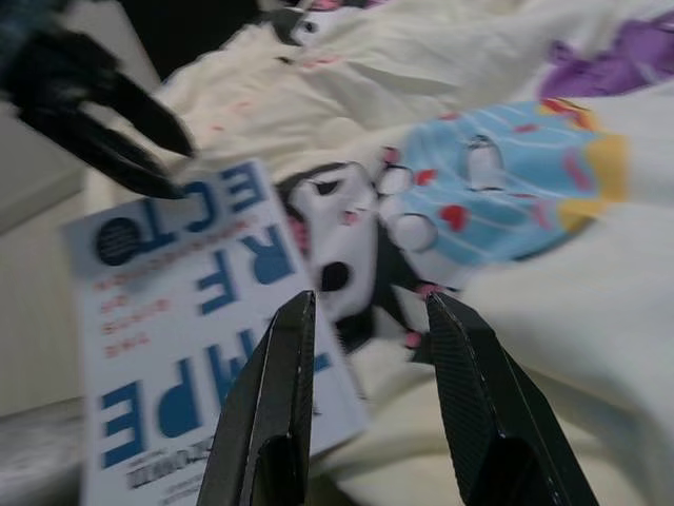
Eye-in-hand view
In the comparison between point column 647, row 432 and point column 74, row 433, the closer to the camera is point column 647, row 432.
Point column 213, row 480 lies at roughly 6.4 centimetres from the camera.
From the camera's viewpoint, the closer of point column 189, row 484 and point column 567, row 345 is point column 567, row 345.
The depth of point column 50, row 461 is 28.8 centimetres.
